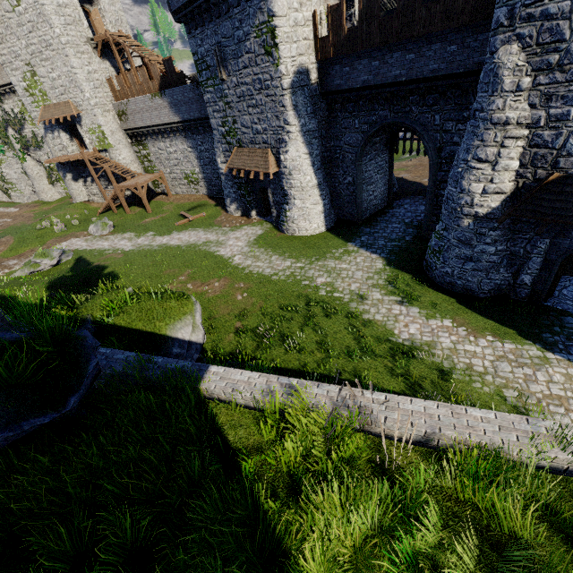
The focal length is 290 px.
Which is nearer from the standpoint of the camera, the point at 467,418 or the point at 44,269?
the point at 467,418

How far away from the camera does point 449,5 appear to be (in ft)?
38.1

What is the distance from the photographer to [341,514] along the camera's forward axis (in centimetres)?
334

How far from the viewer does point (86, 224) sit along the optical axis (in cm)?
3188

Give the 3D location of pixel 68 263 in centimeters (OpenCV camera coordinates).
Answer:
(-1806, -189, 2373)

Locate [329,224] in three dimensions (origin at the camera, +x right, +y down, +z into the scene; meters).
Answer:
(3.24, -4.65, 21.39)

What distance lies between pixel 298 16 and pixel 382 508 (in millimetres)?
20836

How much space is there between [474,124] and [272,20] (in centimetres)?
1175

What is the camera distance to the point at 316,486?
11.9 ft

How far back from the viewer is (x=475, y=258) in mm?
12562

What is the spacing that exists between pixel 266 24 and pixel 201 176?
701 inches

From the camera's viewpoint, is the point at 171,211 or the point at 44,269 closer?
the point at 44,269

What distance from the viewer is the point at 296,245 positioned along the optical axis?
787 inches

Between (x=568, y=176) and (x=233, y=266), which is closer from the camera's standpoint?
(x=568, y=176)

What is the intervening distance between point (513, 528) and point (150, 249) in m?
25.2

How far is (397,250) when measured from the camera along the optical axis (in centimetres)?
1741

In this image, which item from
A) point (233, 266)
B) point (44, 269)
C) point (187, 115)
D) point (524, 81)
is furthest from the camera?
point (187, 115)

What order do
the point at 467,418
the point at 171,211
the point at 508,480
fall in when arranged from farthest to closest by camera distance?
the point at 171,211
the point at 467,418
the point at 508,480

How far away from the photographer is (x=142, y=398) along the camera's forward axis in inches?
191

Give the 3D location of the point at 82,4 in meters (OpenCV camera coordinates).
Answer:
(-20.67, -28.67, 29.08)

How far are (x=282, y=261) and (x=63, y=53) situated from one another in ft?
101

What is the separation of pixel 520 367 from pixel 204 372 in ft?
35.1

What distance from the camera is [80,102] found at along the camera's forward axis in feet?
97.9
